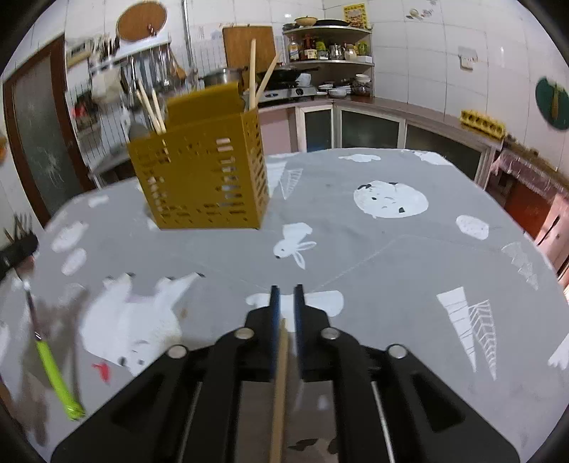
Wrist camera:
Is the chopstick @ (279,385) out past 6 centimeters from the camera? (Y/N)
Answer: Y
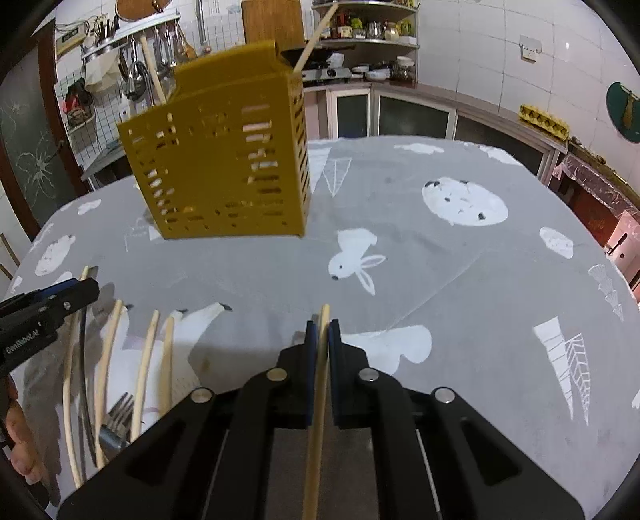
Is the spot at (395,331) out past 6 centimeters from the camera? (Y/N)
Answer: Y
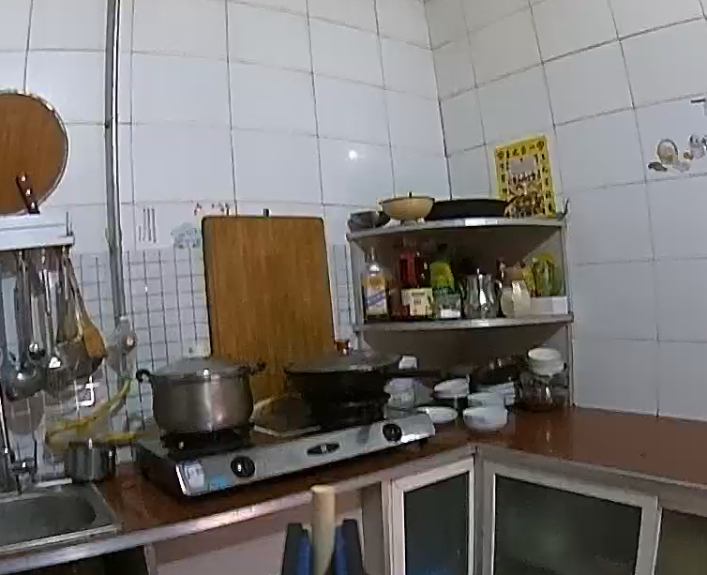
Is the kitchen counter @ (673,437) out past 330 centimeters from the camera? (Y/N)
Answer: N
